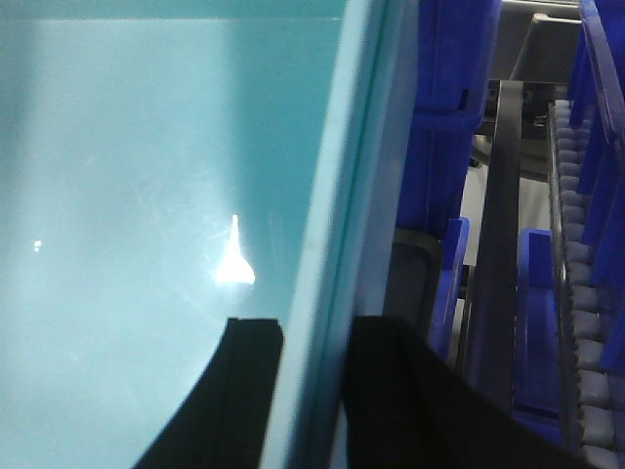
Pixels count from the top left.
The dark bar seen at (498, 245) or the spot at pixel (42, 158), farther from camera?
The dark bar seen at (498, 245), by depth.
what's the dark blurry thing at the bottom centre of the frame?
probably the gripper's fingers
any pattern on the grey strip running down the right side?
repeated rounded ridges, like rollers
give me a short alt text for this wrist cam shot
A pale teal bin close to the camera, with a blue rack and a row of grey rollers at right.
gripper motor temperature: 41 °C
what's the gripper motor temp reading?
41 °C
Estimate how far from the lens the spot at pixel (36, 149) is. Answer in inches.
It's 9.0 inches away.
